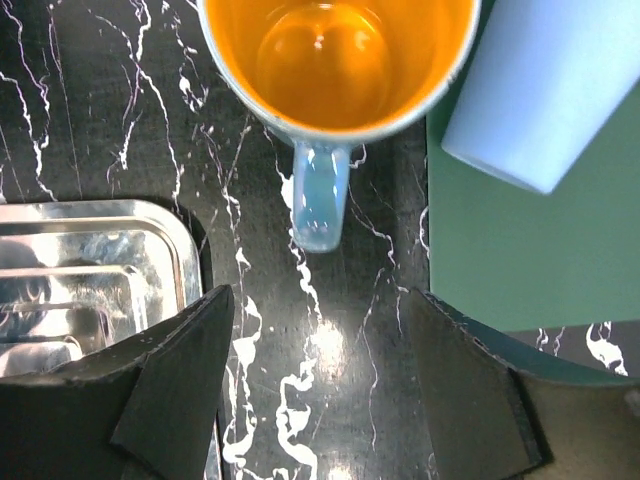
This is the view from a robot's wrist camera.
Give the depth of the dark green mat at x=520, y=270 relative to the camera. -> 25.1cm
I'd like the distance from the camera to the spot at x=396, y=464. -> 27.6cm
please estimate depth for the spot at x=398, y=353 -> 26.0cm
